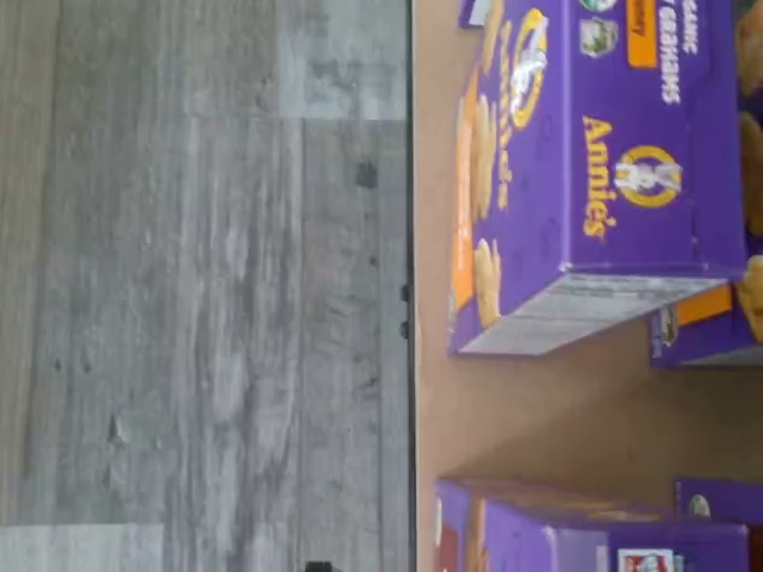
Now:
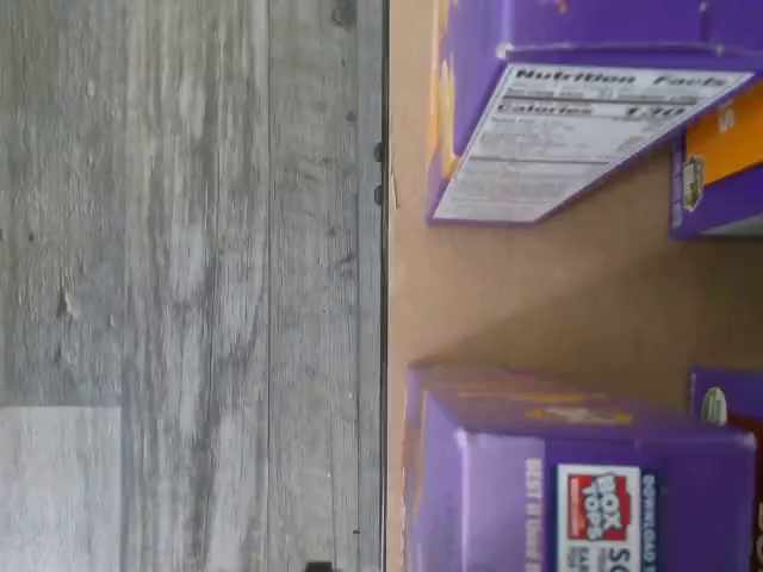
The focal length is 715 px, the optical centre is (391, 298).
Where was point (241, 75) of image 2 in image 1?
[279, 226]
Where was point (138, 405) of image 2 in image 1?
[180, 521]
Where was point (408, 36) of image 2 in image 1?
[429, 202]
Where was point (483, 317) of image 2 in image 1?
[498, 436]
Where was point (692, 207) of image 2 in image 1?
[669, 343]
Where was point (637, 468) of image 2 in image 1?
[670, 551]
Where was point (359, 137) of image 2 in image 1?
[380, 277]
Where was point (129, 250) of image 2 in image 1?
[176, 378]
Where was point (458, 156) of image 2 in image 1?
[503, 315]
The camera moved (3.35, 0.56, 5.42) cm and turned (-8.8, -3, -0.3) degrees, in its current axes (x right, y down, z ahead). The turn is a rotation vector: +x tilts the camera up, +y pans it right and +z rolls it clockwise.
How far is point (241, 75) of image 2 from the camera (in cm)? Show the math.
Match in image 1: (279, 226)
Lens distortion: small
Corrected for the turn = (279, 226) rotated by (8.8, 3, 0.3) degrees = (315, 113)
Parallax in x = 315 - 241 = 74 px
Pixels from centre = 315 - 391 = -76 px
Depth = (focal length · move right - pixels from centre · move ahead) / parallax = (715 · 3.35 - (-76) · 5.42) / 74 = (2395.25 - (-411.92)) / 74 = 2807.17 / 74 = 37.9 cm
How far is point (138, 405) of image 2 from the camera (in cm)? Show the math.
Match in image 1: (180, 521)
Lens distortion: small
Corrected for the turn = (180, 521) rotated by (8.8, 3, 0.3) degrees = (226, 402)
Parallax in x = 226 - 138 = 88 px
Pixels from centre = 226 - 391 = -165 px
Depth = (focal length · move right - pixels from centre · move ahead) / parallax = (715 · 3.35 - (-165) · 5.42) / 88 = (2395.25 - (-894.3)) / 88 = 3289.55 / 88 = 37.4 cm
